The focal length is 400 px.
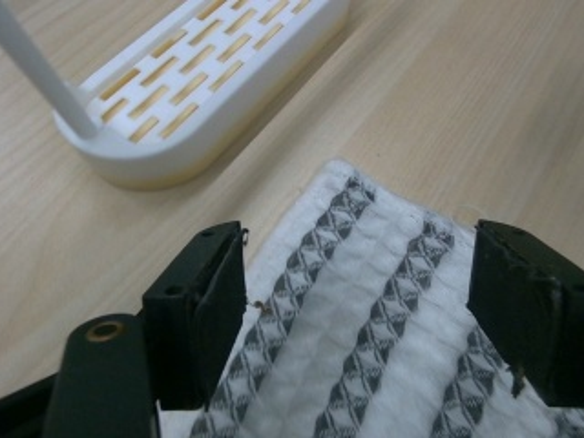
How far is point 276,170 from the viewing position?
0.572 ft

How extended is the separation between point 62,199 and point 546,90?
0.230 meters

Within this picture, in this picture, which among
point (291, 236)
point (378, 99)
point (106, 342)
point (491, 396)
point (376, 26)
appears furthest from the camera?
point (376, 26)

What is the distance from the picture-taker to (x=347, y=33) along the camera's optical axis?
0.209 metres

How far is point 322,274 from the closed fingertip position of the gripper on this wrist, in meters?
0.044

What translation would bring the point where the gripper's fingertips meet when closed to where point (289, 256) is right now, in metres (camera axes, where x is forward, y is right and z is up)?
(0.044, -0.021, -0.007)

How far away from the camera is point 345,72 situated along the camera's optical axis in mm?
198

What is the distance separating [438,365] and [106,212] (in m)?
0.143

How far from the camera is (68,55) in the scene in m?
0.208

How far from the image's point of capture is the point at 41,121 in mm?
191

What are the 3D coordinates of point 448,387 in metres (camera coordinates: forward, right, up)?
(0.132, 0.054, -0.058)

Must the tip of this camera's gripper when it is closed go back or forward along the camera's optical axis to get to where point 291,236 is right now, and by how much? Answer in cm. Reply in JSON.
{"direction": "forward", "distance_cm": 4.8}

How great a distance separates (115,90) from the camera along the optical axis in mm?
181

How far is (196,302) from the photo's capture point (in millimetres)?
72

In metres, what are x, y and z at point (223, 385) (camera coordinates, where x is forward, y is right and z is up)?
(0.138, -0.023, -0.057)

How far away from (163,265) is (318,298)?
0.061m

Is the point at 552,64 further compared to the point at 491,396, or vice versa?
the point at 552,64

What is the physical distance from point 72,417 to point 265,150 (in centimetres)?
14.0

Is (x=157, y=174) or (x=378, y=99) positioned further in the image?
(x=378, y=99)

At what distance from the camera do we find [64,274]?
0.158 meters

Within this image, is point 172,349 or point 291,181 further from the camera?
point 291,181

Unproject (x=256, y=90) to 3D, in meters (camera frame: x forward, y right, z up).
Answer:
(0.173, -0.015, 0.056)

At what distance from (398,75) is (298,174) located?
0.077 meters

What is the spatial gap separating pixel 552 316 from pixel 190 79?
169 millimetres

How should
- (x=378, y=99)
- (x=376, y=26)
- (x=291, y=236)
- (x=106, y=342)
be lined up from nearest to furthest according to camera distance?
(x=106, y=342) < (x=291, y=236) < (x=378, y=99) < (x=376, y=26)

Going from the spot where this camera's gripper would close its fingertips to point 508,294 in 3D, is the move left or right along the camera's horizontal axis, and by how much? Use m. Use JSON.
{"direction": "right", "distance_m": 0.023}

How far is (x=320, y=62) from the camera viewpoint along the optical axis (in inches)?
7.89
